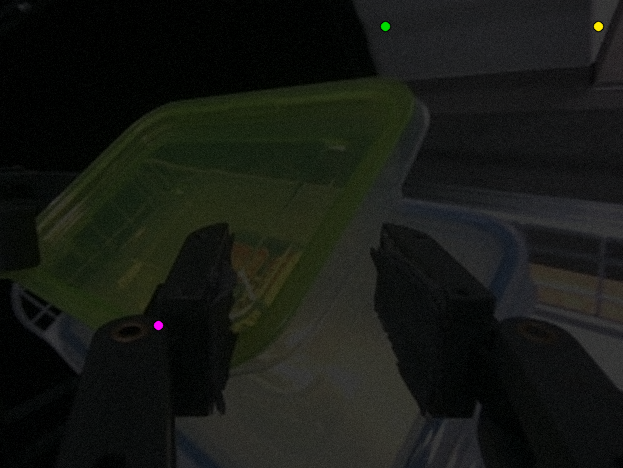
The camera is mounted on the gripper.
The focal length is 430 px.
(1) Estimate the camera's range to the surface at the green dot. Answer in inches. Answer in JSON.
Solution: {"answer_in": 72.0}
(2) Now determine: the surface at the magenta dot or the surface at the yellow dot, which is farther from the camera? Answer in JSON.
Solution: {"answer": "surface at the yellow dot"}
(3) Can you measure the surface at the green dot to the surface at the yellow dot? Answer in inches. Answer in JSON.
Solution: {"answer_in": 29.0}
